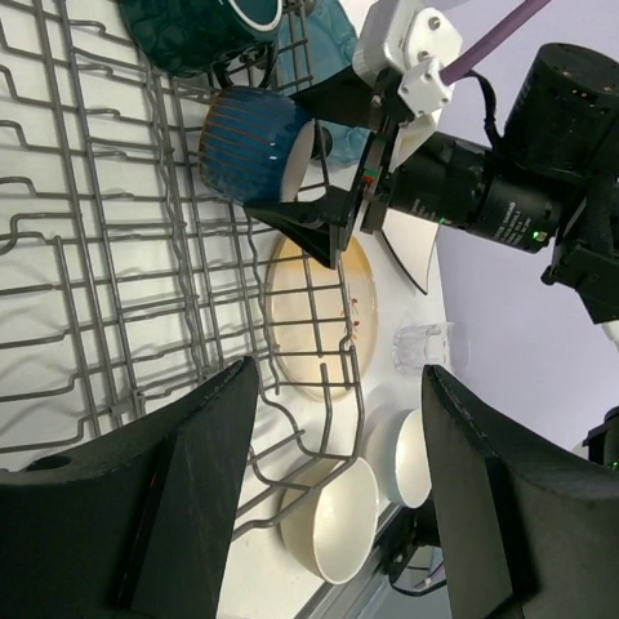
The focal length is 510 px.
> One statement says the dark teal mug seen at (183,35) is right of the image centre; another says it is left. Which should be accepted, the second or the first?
the second
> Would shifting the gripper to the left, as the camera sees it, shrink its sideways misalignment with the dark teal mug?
yes
